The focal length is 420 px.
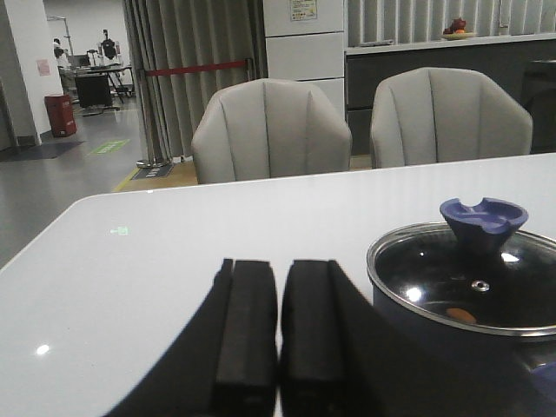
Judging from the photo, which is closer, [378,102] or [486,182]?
[486,182]

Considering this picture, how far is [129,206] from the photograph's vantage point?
0.797m

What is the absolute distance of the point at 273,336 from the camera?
0.086 metres

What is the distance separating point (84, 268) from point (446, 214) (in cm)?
47.2

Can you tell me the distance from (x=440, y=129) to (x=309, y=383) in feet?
4.559

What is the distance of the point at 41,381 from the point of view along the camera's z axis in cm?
38.2

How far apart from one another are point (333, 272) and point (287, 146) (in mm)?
1252

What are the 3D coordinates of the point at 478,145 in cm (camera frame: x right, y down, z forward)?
(61.4, -13.4, 132.0)

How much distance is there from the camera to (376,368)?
0.070 meters

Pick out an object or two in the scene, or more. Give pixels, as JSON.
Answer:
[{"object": "lid", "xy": [470, 282]}]

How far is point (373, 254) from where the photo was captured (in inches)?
14.96

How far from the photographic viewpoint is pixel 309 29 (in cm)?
302.6

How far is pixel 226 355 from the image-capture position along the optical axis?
3.08 inches

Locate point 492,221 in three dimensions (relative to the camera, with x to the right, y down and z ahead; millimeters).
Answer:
(161, 24, 324)

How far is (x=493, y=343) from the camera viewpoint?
10.83 inches

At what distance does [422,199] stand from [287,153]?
0.669 meters

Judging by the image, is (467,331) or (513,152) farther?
(513,152)
